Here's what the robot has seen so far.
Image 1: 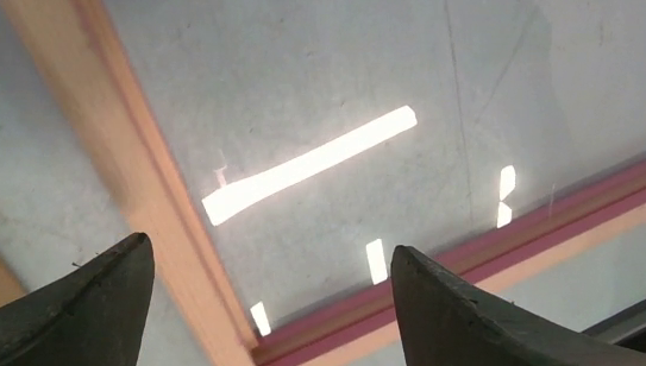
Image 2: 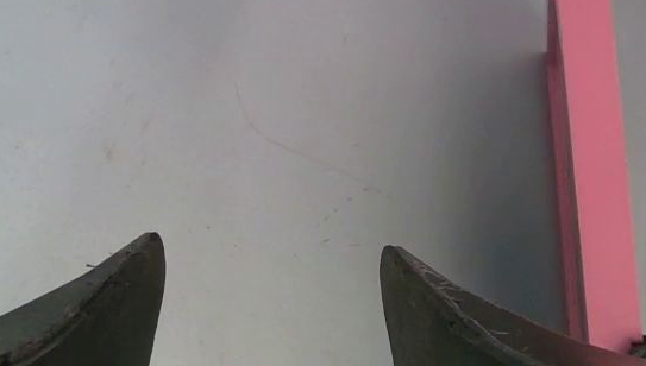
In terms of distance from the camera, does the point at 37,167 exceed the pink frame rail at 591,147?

Yes

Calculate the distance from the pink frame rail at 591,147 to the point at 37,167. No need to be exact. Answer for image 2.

Around 31 cm, point to point.

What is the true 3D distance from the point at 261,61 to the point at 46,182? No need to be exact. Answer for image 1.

Around 8 cm, point to point.

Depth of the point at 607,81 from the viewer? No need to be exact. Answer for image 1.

Somewhere near 24 cm.

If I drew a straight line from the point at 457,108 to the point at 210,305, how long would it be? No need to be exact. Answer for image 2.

Around 29 cm, point to point.

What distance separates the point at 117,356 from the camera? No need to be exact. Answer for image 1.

11 cm, roughly.

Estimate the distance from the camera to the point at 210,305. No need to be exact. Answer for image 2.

That's 36 cm.

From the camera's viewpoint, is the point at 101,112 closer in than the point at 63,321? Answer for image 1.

No

